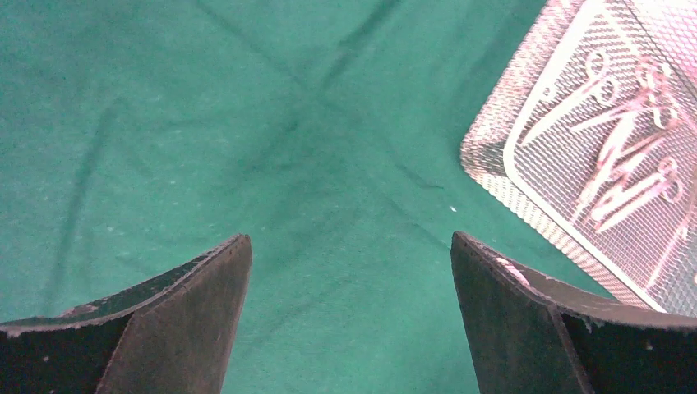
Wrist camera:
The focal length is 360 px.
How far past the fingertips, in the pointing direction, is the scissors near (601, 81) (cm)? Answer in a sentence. The gripper's remaining advance to be level with the scissors near (601, 81) is 24 centimeters.
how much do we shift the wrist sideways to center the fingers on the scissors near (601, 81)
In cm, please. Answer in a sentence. The left-right offset of the scissors near (601, 81) with respect to the end effector is 25 centimeters right.
